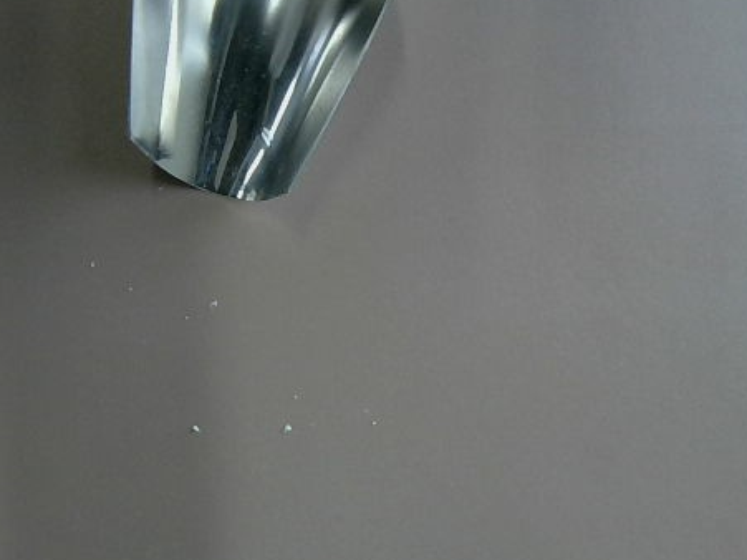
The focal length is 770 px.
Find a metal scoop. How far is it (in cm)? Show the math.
Pixel: (257, 20)
Edge pixels: (130, 20), (374, 31)
Size in the image = sqrt((374 - 130)^2 + (31 - 20)^2) = 244 px
Actual size: about 9.3 cm
Distance = focal length * actual size / size in the image = 770 * 9.3 / 244 = 29.3 cm
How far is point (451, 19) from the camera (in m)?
0.331
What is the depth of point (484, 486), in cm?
34.6
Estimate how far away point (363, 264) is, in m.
0.335
